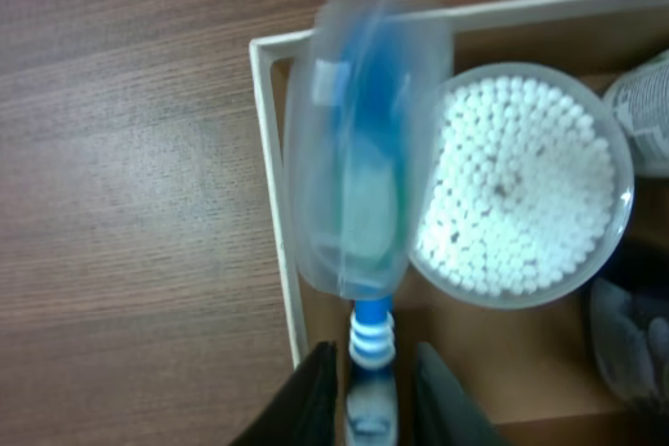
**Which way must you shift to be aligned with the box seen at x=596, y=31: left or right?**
right

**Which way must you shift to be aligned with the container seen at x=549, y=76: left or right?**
right

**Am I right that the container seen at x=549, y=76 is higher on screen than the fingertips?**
yes

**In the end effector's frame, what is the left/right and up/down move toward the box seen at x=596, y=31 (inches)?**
3.0 to the right, 2.6 up

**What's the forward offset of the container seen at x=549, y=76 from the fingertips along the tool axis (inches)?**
2.7

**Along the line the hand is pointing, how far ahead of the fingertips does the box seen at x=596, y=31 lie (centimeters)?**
8.7

